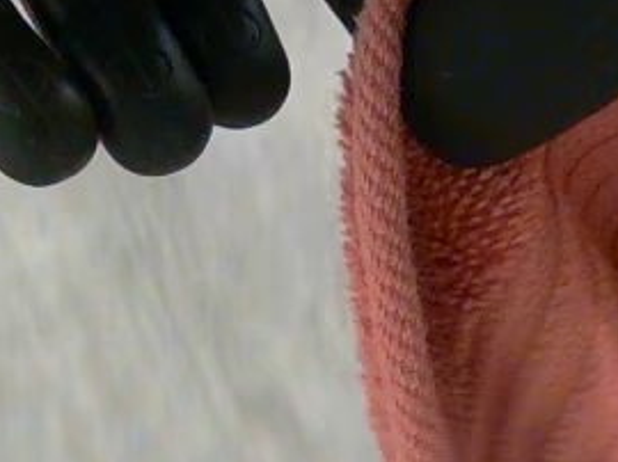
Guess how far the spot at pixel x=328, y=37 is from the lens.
About 0.74 m
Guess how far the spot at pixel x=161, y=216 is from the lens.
About 0.68 m
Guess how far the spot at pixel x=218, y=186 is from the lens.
About 0.70 m
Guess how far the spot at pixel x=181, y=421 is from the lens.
About 0.69 m
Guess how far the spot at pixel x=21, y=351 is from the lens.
About 0.63 m
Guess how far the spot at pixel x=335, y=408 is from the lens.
About 0.75 m
